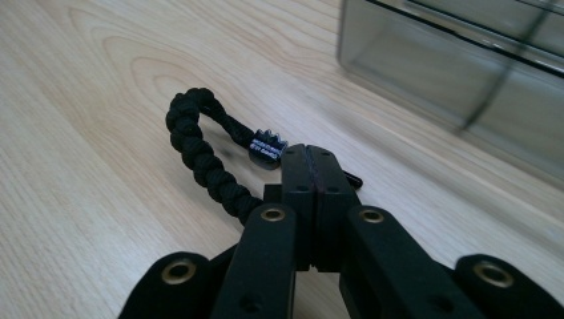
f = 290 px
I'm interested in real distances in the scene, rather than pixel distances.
distance from the spot at (x=274, y=122) to the spot at (x=129, y=121) is roughly 0.070 m
distance from the spot at (x=556, y=168) to the spot at (x=313, y=52) is roughly 0.116 m
distance from the spot at (x=468, y=150) to the spot at (x=421, y=184) is roughly 0.027 m
The image puts the spot at (x=421, y=184) at a depth of 0.113 m.
From the look of it, the spot at (x=447, y=185) is 0.112 m from the camera.
Comparing the spot at (x=274, y=122) with the spot at (x=313, y=52), the object at greater depth is the spot at (x=313, y=52).
The spot at (x=556, y=168) has a depth from the camera of 0.112 m.
The distance from the camera to the spot at (x=129, y=121) comes out to 0.139 m.
